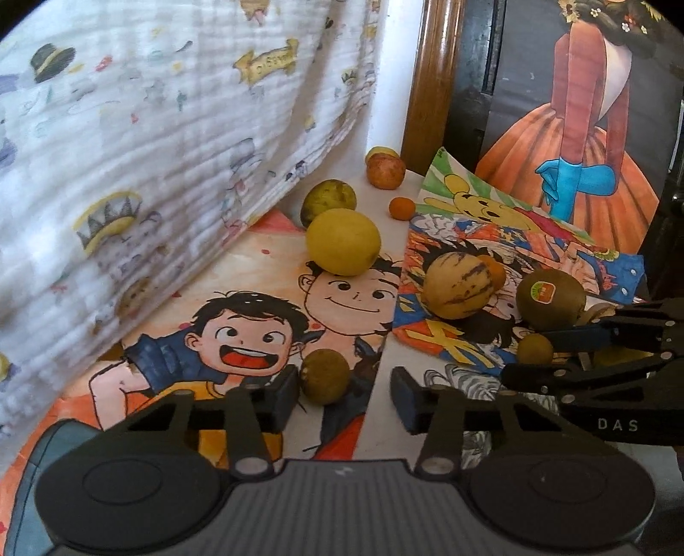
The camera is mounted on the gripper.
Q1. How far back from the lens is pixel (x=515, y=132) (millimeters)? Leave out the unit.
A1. 633

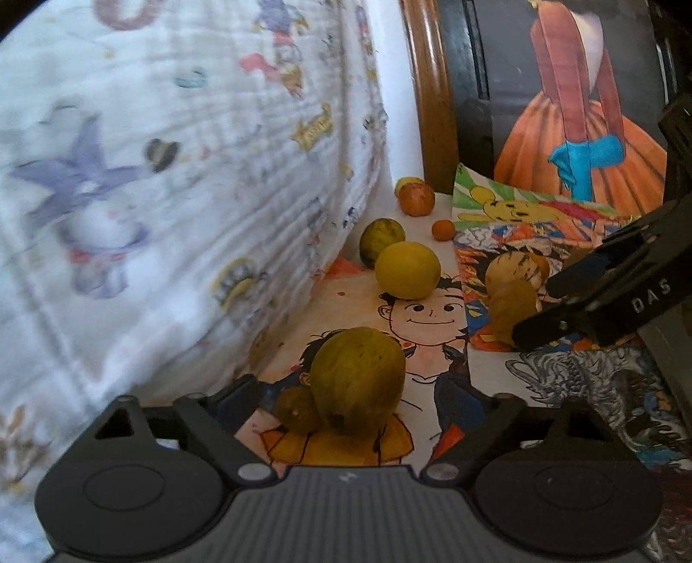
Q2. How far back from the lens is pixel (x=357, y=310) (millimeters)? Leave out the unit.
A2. 293

